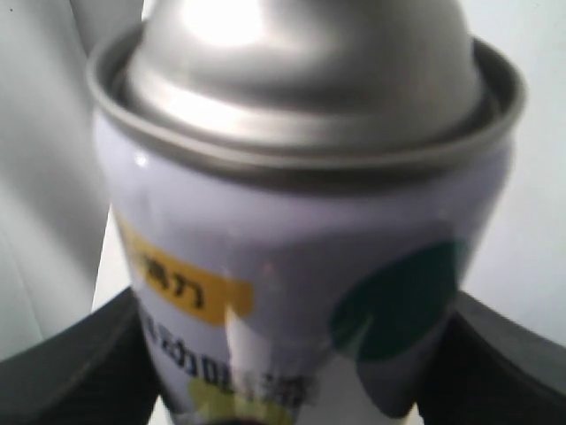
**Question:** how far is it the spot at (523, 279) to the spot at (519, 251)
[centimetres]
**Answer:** About 1.0 cm.

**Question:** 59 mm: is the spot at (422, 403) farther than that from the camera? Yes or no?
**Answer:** Yes.

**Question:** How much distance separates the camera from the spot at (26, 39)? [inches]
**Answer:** It's about 21.8 in away.

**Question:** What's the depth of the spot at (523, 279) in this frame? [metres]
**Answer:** Roughly 0.156 m.

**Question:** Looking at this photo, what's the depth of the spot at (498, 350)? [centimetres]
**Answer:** The depth is 7.4 cm.

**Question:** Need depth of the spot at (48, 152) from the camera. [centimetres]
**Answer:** About 61.9 cm.

